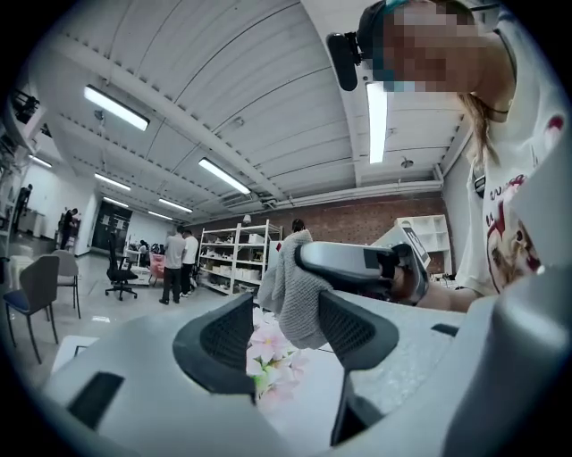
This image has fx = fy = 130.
How far into the scene is the surface at <296, 107>, counting from the camera? Give it in feet.

4.7 ft

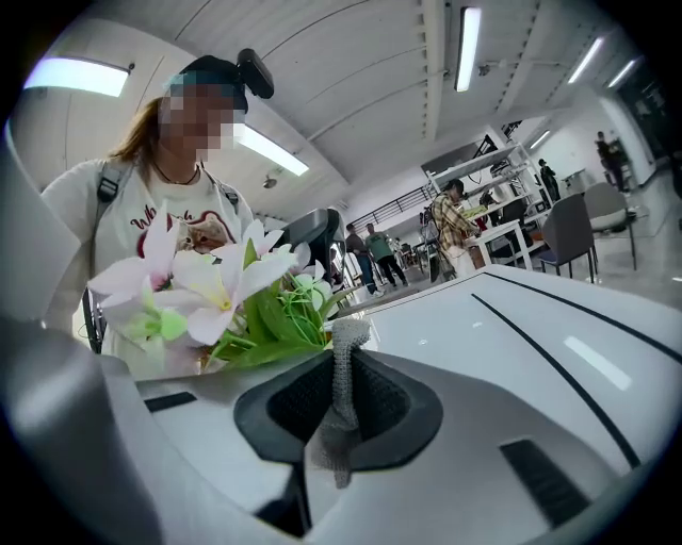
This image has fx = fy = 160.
How far into the scene is the surface at <254, 213>, counting from the camera? Give it in feet.

10.1 ft

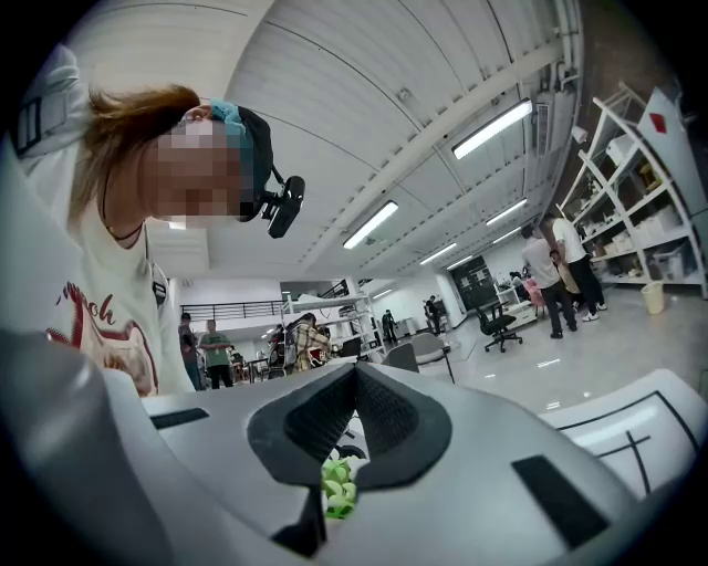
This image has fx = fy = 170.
How far into the scene is the surface at <349, 217>, counting from the camera? Give it in feet.

8.5 ft

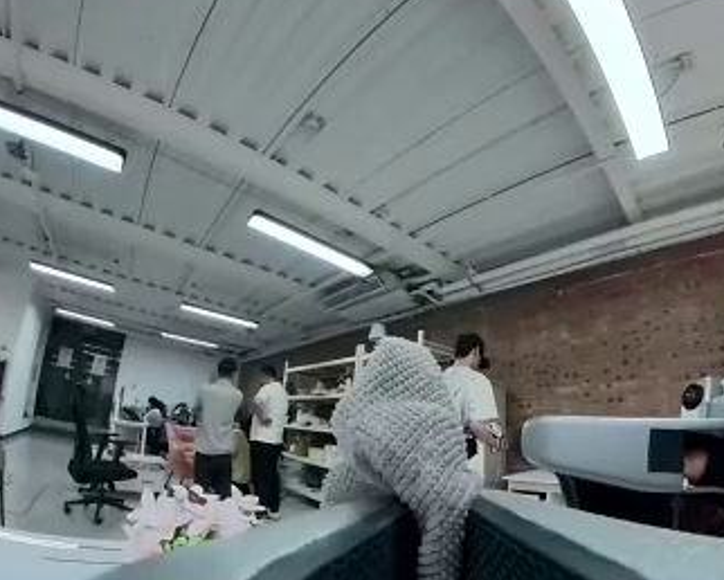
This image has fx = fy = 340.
How far into the scene is the surface at <306, 196>, counting from the camera? Give it in feet.

9.2 ft

